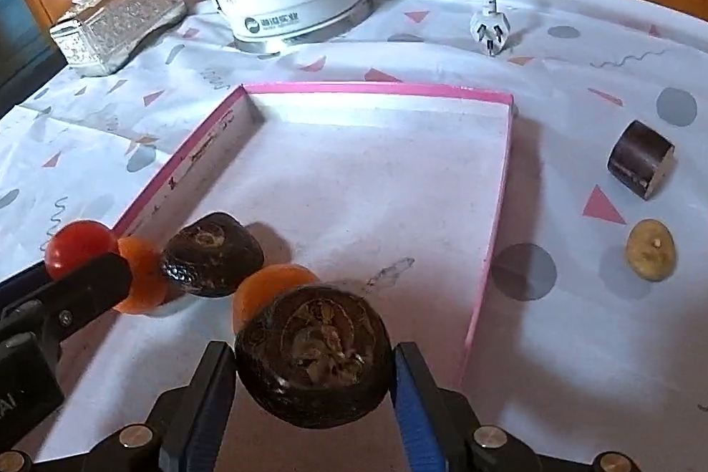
To focus on the dark brown bulb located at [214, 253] instead of the round potato-like fruit located at [313, 356], should a photographer set the lens nearer or farther?
1. nearer 2. farther
=> 2
If the items were listed from top to bottom as they appear in the image, would the round potato-like fruit located at [313, 356] come before the dark brown bulb?
1. yes 2. no
=> 2
Rotate this image 180 degrees: would the dark brown bulb then appear lower than the round potato-like fruit located at [313, 356]?
1. yes 2. no
=> 1
